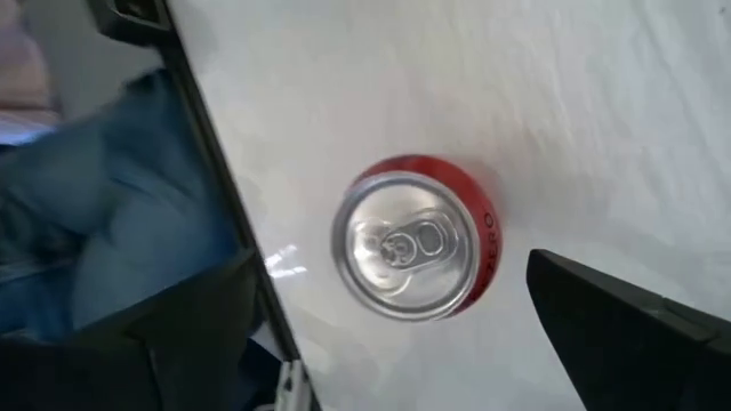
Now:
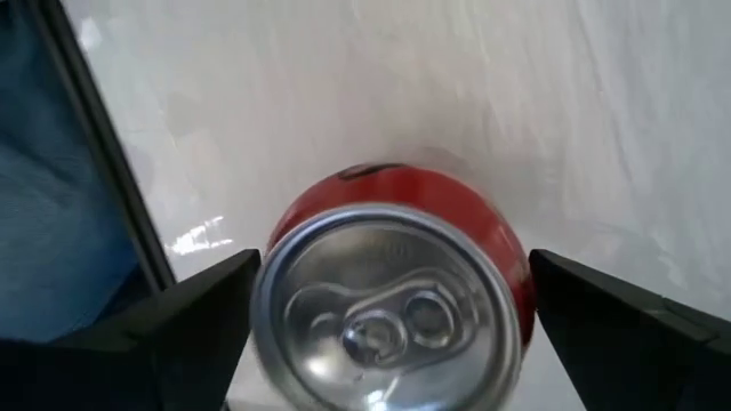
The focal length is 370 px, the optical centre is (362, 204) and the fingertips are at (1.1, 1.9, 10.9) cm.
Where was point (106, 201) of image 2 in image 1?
[218, 215]
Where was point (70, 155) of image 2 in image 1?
[190, 178]
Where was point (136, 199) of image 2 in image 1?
[243, 218]
